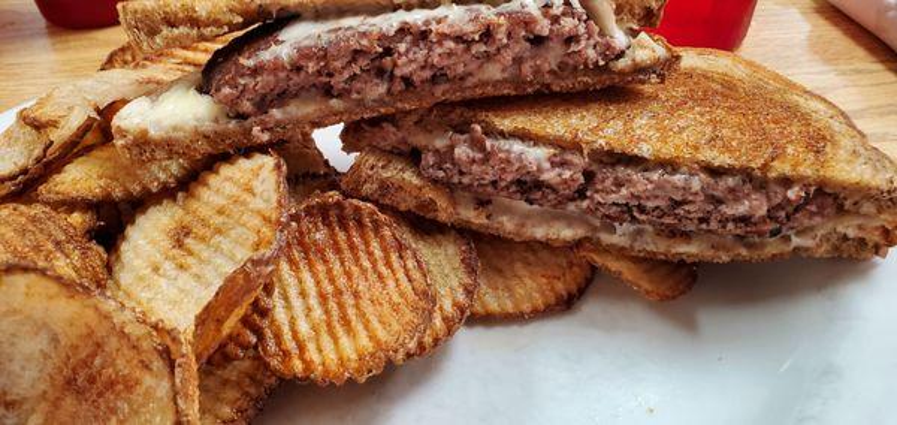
Query: Can you estimate how long the golden brown bread crust at pixel [350, 114] is? Use mm.
Result: 134
